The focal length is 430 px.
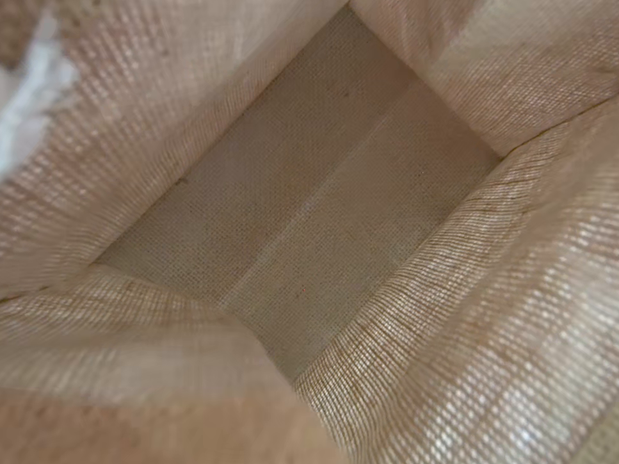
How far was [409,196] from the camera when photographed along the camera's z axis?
0.948 feet

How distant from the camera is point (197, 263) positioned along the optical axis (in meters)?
0.263

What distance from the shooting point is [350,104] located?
28.6cm

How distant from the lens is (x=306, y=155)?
0.279 metres

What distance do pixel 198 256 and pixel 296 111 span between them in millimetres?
107

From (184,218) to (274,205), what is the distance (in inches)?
2.25

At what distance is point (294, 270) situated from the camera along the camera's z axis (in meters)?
0.273

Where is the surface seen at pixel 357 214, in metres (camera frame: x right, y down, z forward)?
(0.030, -0.010, 0.283)

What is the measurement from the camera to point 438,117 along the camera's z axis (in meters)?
0.294

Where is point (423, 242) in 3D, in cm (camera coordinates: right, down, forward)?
(7.2, 0.8, 28.1)

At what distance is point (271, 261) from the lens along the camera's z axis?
0.890 feet

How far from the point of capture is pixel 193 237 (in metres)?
0.264

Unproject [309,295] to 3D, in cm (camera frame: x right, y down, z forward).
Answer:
(-0.1, 3.9, 27.4)

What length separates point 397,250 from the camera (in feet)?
0.939
